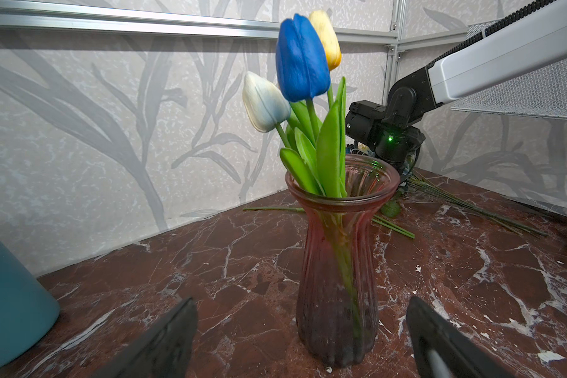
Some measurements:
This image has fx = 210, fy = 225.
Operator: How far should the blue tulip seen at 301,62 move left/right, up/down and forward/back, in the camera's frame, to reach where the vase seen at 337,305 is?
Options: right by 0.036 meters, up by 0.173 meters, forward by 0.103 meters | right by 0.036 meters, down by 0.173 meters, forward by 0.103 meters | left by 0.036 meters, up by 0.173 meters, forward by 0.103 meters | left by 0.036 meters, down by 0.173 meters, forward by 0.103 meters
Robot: right by 0.036 meters, down by 0.173 meters, forward by 0.103 meters
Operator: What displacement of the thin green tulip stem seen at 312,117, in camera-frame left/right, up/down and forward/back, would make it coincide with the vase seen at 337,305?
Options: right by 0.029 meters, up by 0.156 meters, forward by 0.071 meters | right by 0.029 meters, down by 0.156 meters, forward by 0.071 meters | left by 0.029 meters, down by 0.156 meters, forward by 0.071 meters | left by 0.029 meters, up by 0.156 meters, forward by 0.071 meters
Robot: right by 0.029 meters, down by 0.156 meters, forward by 0.071 meters
